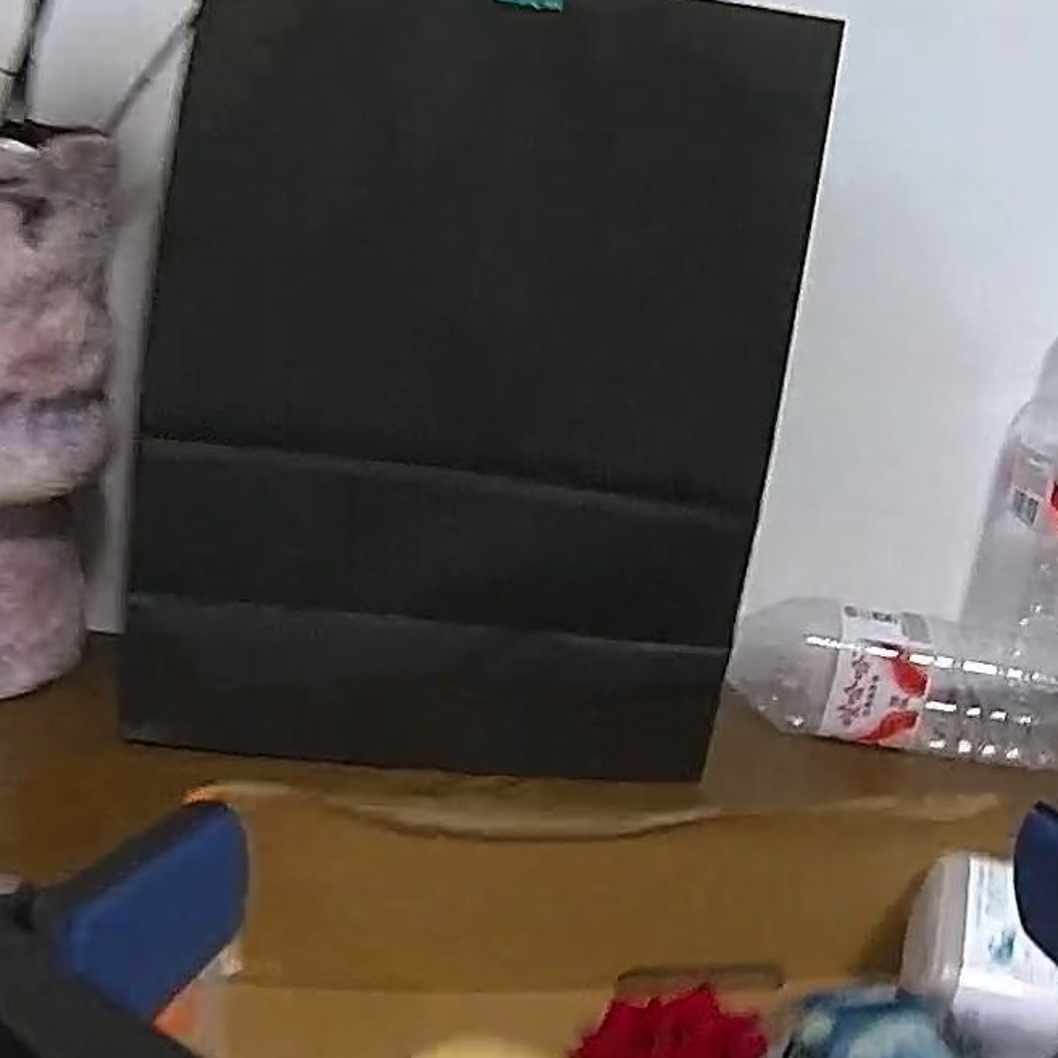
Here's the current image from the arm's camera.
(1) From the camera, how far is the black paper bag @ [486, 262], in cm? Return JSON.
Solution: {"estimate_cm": 46.1}
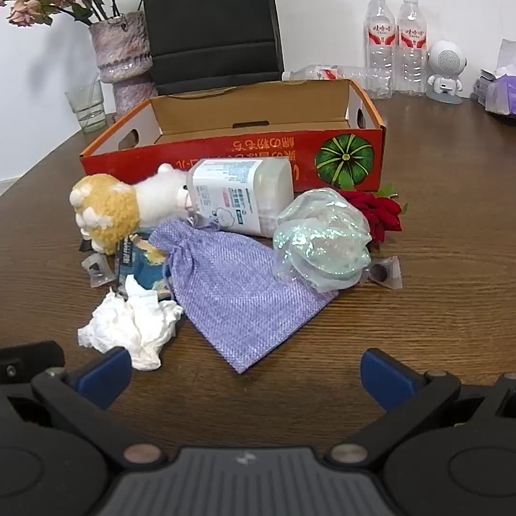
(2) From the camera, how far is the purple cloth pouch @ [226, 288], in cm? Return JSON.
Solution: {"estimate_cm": 25.1}
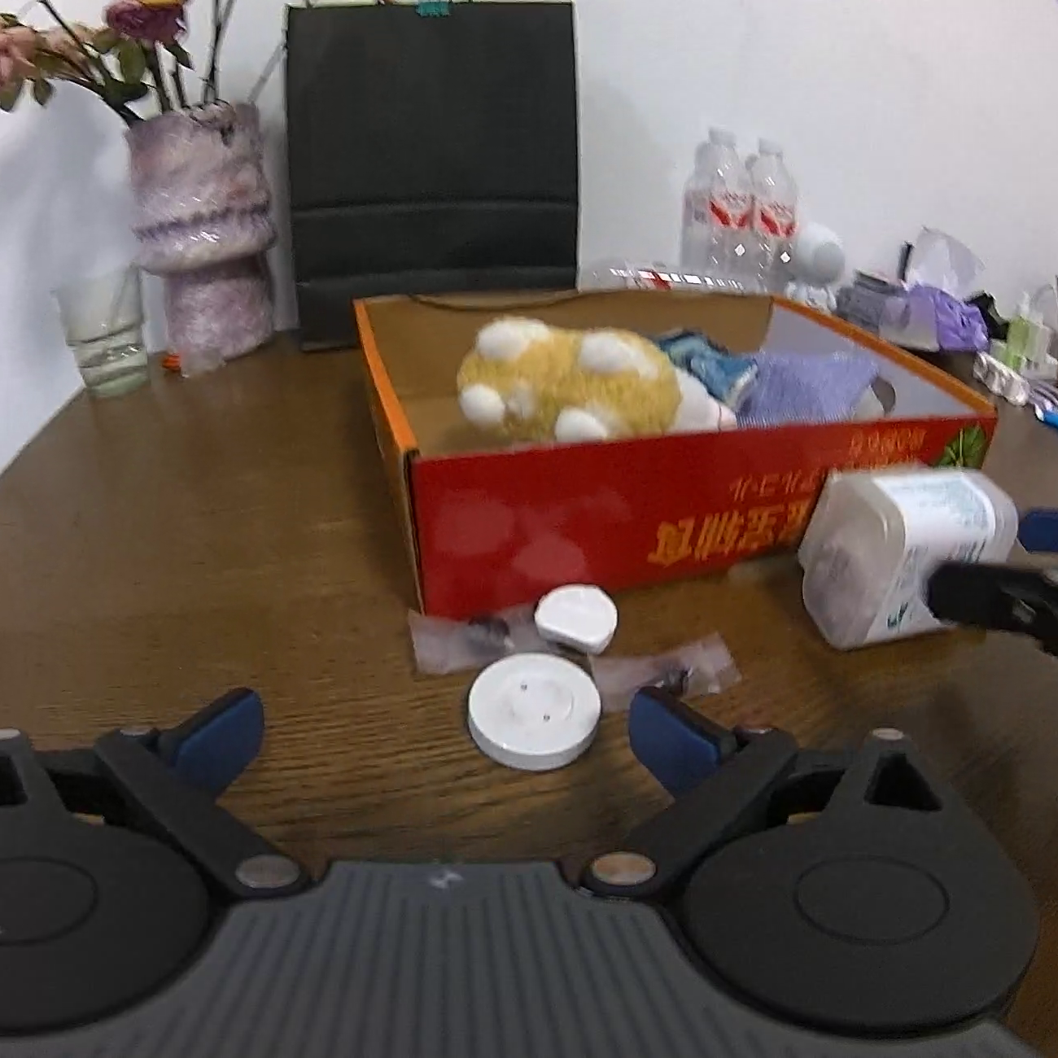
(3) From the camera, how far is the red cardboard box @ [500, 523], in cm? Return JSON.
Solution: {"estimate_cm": 20.1}
